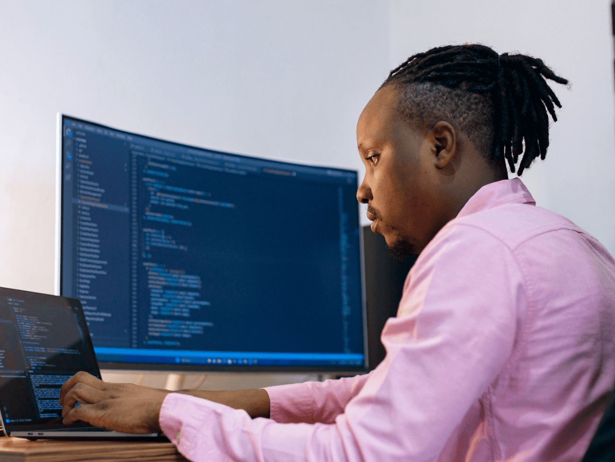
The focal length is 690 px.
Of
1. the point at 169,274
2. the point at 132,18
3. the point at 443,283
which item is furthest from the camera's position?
the point at 132,18

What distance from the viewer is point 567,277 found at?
72 centimetres

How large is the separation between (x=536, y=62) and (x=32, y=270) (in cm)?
101

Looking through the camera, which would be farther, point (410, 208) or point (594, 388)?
point (410, 208)

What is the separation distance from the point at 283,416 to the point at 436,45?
59.6 inches

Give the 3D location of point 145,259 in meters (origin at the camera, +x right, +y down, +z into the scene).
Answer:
(-0.31, 0.05, 1.32)

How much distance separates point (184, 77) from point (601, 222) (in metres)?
1.14

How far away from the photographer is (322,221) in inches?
63.4

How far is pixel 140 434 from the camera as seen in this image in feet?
2.70

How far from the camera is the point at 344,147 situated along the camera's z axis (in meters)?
2.06

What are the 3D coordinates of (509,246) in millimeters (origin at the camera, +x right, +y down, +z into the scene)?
(209, 16, 703)

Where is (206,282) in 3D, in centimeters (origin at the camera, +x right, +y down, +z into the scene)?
(-20, 10, 140)

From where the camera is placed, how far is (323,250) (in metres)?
1.59

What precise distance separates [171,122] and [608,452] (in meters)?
1.35

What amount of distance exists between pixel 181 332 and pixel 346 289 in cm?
43

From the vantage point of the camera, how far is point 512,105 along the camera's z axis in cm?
100

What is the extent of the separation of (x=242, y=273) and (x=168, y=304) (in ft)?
0.61

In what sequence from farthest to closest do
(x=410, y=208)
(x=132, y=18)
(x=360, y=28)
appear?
(x=360, y=28)
(x=132, y=18)
(x=410, y=208)

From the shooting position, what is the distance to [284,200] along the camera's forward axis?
1.56 m

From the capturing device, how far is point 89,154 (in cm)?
127

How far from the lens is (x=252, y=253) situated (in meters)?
1.49

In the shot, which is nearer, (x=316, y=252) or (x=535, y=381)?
(x=535, y=381)

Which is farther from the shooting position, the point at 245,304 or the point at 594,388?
the point at 245,304
